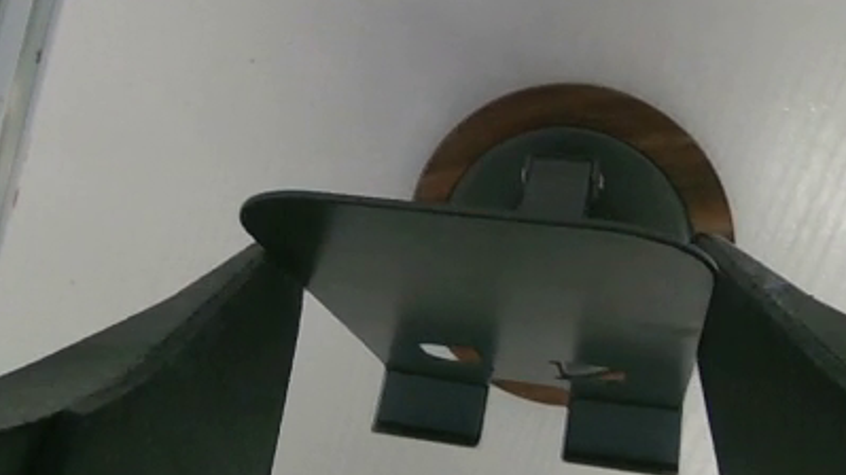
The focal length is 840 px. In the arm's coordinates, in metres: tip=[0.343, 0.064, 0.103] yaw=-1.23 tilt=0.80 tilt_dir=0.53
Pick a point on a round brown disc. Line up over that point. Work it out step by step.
Round brown disc: at (565, 104)
Going straight down, the gripper lands at: (495, 251)
Gap right in the image ≈ 0.001 m
Gap up in the image ≈ 0.023 m
Image right, in the arm's axes = (cos(yaw), sin(yaw)) = (cos(-1.23), sin(-1.23)) = (0.334, -0.942)
Image up, in the arm's axes = (-sin(yaw), cos(yaw)) = (0.942, 0.334)
Move = gap right × image right + gap up × image up = 0.001 × (0.334, -0.942) + 0.023 × (0.942, 0.334) = (0.022, 0.007) m
New position = tip + move = (0.343, 0.064) + (0.022, 0.007) = (0.365, 0.071) m
Length of the move = √(0.022² + 0.007²) = 0.023 m
Lined up already (within 0.02 m)? 0.023 ≥ 0.02, so no
